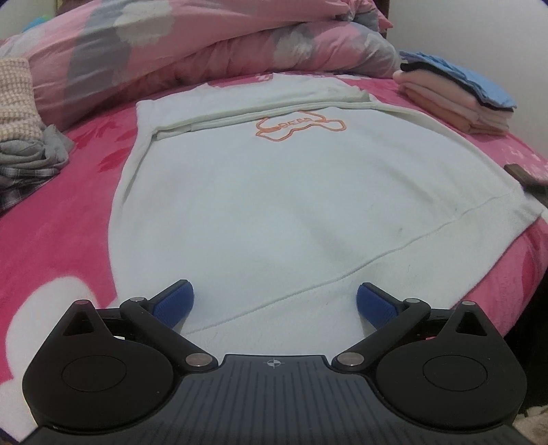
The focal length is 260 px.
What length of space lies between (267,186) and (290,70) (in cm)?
57.9

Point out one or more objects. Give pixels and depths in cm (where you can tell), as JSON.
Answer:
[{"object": "white sweatshirt", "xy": [274, 191], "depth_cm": 21.8}, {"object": "pink quilt", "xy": [205, 51], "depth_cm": 50.6}, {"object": "pink bed blanket", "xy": [51, 212]}]

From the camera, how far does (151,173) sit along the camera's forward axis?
24.4cm

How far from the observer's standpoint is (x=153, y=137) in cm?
32.2

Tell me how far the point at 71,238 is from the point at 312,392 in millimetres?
223

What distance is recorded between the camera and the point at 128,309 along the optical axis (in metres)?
0.08

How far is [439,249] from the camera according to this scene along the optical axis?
0.546 feet

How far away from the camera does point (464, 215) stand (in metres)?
0.20

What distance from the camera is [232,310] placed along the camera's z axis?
5.27 inches

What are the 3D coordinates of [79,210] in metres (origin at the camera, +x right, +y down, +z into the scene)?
(-0.194, -0.015, 0.198)

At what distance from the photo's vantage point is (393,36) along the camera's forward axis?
148.3cm

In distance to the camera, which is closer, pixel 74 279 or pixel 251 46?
pixel 74 279

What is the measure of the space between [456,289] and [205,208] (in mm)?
198

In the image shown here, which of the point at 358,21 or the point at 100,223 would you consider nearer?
the point at 100,223

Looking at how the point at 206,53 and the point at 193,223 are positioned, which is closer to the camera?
the point at 193,223

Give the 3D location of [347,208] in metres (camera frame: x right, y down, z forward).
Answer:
(0.058, -0.014, 0.202)

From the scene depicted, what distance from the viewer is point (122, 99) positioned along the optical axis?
46.6 centimetres

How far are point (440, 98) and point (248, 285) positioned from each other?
608 millimetres
